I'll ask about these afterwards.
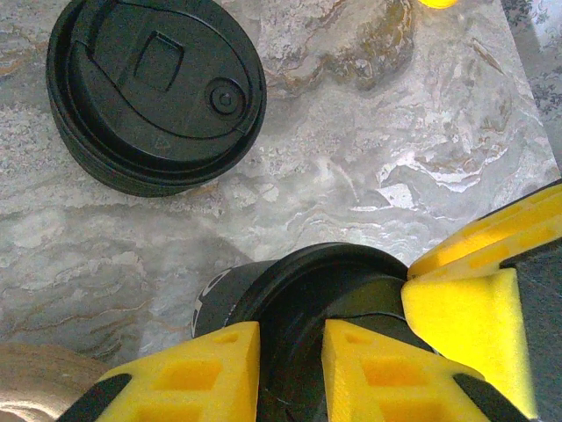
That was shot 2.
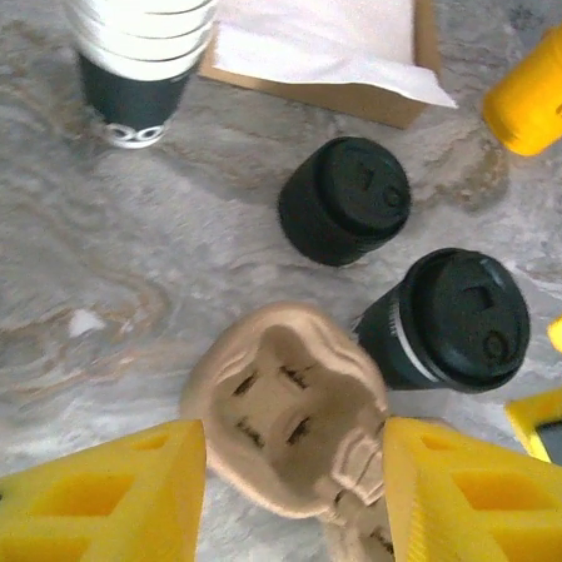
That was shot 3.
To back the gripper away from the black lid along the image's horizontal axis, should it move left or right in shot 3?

Left

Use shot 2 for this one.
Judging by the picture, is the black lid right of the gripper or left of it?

Left

